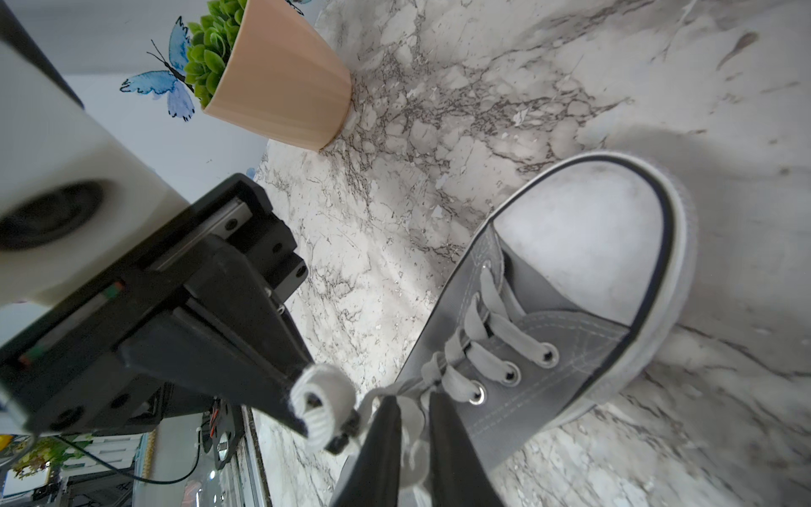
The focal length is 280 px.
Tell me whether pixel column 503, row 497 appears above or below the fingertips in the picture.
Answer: below
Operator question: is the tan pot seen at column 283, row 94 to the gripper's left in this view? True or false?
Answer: true
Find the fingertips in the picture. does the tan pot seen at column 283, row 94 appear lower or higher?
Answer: higher
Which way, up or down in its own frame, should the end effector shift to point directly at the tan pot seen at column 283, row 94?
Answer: up
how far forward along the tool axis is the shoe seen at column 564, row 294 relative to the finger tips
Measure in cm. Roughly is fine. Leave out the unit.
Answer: 3
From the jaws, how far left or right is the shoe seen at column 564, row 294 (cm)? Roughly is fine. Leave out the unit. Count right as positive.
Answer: +6
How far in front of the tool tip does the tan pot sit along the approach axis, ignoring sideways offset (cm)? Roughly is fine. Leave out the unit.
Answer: 25
